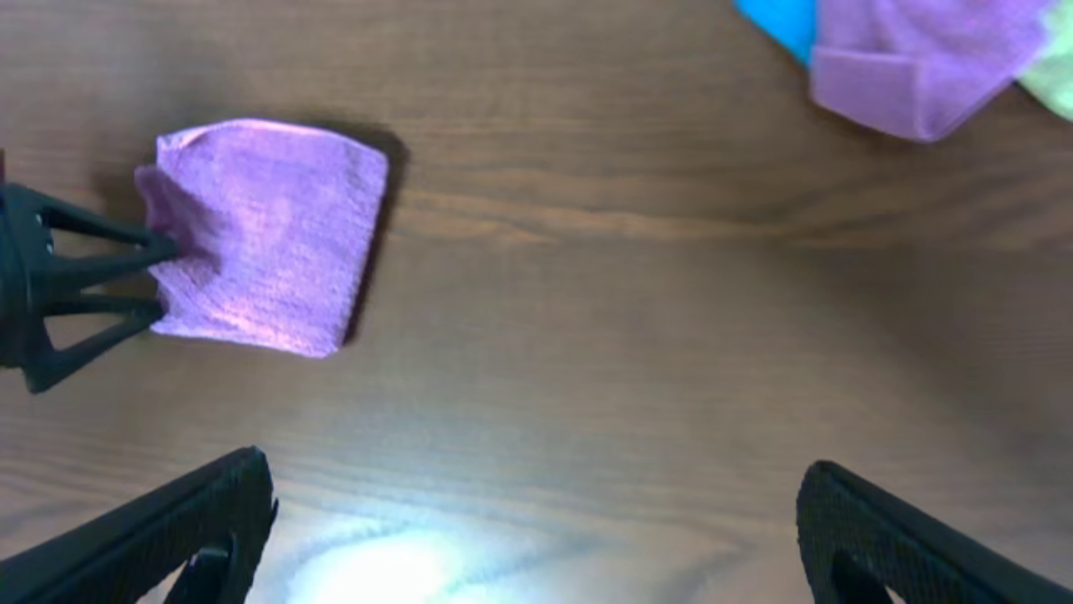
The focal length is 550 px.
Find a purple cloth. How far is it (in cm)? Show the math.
Location: (262, 190)
Opposite edges: (149, 217), (368, 251)
Size in the image = √((368 - 149)² + (251 - 217)²) = 222 px
Real size ≈ 14.5 cm
Depth = focal length · real size / size in the image = 550 · 14.5 / 222 = 35.9 cm
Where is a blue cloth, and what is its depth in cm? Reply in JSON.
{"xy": [795, 26], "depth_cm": 35.9}
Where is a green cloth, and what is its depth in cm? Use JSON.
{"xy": [1045, 78], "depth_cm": 31.5}
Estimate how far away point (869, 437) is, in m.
0.309
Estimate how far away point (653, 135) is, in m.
0.363
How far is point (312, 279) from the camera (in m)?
0.347
